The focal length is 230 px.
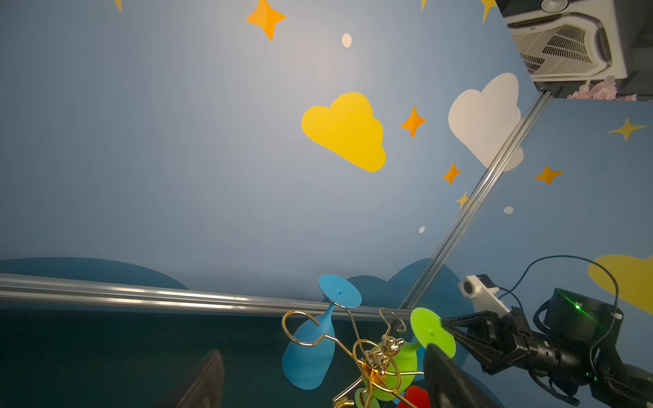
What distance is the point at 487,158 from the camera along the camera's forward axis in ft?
2.556

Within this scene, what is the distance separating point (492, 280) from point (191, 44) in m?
0.974

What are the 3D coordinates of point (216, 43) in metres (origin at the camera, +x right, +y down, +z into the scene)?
(-0.174, -0.283, 0.379)

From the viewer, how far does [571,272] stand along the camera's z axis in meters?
0.621

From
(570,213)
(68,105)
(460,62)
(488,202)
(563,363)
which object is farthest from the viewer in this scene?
(488,202)

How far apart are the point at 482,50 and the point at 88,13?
78.4 cm

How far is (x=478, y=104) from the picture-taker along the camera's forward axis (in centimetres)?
65.5

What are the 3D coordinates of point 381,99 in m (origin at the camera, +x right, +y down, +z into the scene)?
(0.138, -0.275, 0.531)

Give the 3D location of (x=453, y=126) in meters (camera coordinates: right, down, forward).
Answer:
(0.378, -0.267, 0.656)

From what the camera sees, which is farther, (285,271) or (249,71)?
(285,271)

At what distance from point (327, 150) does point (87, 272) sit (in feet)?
1.783

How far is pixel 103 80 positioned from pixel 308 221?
0.439 m

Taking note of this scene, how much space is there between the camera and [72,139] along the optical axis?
0.366 meters

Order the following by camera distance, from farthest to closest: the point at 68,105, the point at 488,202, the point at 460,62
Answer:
the point at 488,202 > the point at 460,62 > the point at 68,105

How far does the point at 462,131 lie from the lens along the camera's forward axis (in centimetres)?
67.7

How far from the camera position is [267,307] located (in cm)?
60.9

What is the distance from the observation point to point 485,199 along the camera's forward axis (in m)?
0.824

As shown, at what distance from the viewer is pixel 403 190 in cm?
69.2

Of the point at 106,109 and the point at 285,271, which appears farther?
the point at 285,271

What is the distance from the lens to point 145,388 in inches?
15.85

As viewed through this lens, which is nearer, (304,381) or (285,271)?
(304,381)

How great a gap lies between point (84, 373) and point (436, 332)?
57.9cm

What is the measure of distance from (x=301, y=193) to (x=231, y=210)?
165 mm
